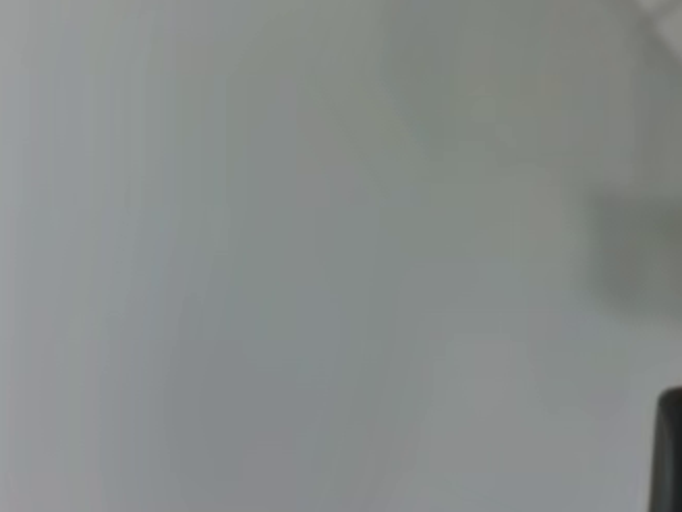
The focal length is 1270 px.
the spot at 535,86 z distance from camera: 9.8 inches
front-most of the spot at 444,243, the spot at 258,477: The spot at 444,243
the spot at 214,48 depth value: 11.1 inches
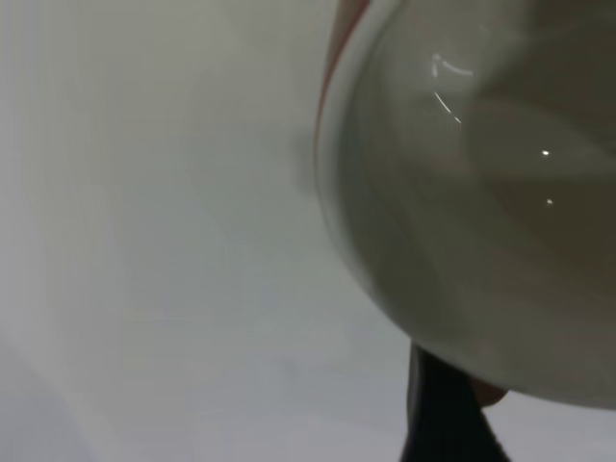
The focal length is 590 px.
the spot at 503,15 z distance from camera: 6.4 inches
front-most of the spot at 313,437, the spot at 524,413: The spot at 524,413
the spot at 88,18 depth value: 7.8 inches
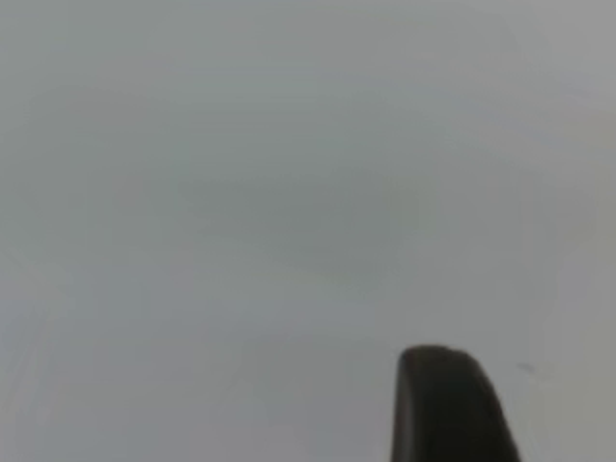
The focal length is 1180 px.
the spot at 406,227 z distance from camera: 20.1 inches
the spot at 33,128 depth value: 20.4 inches
